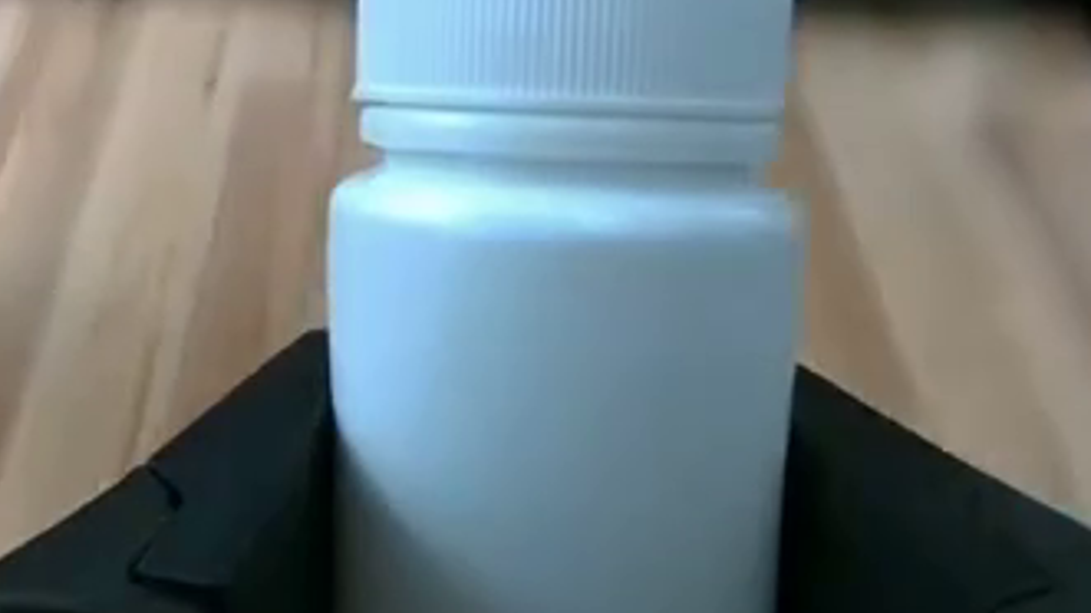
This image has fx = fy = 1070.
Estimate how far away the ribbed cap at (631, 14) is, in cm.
8.5
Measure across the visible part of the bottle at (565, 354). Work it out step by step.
Real size ≈ 3.7 cm
Opposite edges: (331, 354), (796, 354)
Size in pixels = 796 - 331 = 465 px
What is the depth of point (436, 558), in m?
0.081
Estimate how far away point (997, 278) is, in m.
0.491
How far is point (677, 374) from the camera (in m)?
0.077
